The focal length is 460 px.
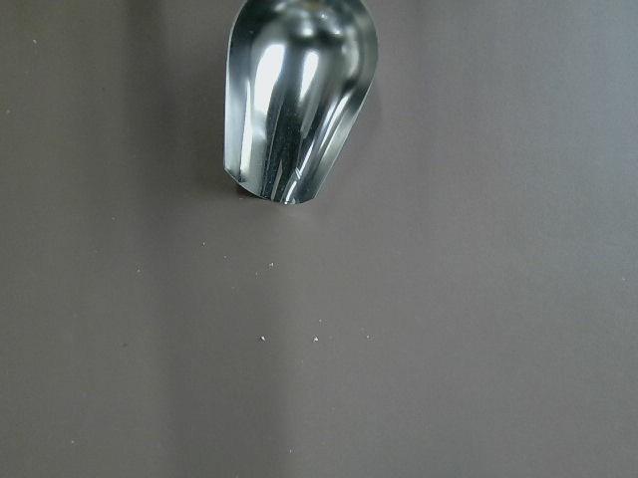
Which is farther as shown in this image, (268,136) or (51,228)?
(51,228)

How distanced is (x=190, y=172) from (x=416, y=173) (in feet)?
0.540

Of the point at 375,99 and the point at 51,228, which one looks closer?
the point at 375,99

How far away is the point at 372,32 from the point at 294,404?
0.867 feet

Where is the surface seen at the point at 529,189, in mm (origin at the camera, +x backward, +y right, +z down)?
(-323, 147, -34)

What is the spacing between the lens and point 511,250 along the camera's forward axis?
0.326 metres

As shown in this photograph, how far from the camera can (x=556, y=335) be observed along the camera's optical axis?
1.073ft

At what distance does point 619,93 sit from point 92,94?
0.377 metres

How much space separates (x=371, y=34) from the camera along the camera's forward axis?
0.289m

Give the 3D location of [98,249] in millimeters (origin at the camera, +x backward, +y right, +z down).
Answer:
(-349, -168, 9)

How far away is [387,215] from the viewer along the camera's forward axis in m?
0.332

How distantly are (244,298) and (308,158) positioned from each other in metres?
0.113

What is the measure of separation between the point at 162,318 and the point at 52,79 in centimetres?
19.8

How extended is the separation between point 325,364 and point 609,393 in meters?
0.203

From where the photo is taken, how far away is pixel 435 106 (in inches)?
12.82

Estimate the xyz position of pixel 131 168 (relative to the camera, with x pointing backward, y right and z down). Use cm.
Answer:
(-34.4, -14.1, -5.1)

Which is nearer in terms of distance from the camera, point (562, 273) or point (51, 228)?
point (562, 273)

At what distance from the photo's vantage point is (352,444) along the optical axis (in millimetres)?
341

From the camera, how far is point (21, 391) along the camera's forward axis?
0.358m

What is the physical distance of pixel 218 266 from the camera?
1.124 feet

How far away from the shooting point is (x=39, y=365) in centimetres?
35.6
